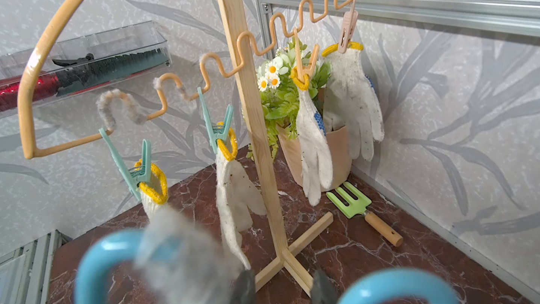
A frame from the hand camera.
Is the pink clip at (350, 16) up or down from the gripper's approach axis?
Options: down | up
up
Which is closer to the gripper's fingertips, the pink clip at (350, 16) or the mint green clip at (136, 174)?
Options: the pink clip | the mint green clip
the mint green clip
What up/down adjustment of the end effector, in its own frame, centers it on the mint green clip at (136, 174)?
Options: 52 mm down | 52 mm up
52 mm down
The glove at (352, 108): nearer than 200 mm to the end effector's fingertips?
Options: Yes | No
No
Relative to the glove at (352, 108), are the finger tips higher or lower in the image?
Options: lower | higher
lower
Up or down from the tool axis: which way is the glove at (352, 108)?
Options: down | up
down
